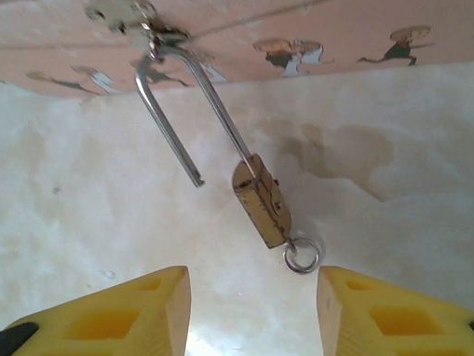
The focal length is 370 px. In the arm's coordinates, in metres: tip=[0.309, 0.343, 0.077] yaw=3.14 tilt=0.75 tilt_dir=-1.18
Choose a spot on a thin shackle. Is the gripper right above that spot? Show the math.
Thin shackle: at (159, 51)
Spot straight below the gripper: (305, 264)
Gap right in the picture ~ -0.035 m
Gap up in the picture ~ 0.074 m
Picture right, in the arm's axes = (cos(yaw), sin(yaw)) = (cos(3.14), sin(3.14)) = (-1.000, 0.002)
Picture up, in the arm's axes = (-sin(yaw), cos(yaw)) = (-0.002, -1.000)
Move = gap right * picture right + gap up * picture up = -0.035 * (-1.000, 0.002) + 0.074 * (-0.002, -1.000) = (0.035, -0.074) m
Target = tip + move = (0.309, 0.343) + (0.035, -0.074) = (0.344, 0.269) m
Distance to move = sqrt(0.035**2 + (-0.074)**2) = 0.082 m
Lined up (within 0.02 m)? 0.082 >= 0.02, so no
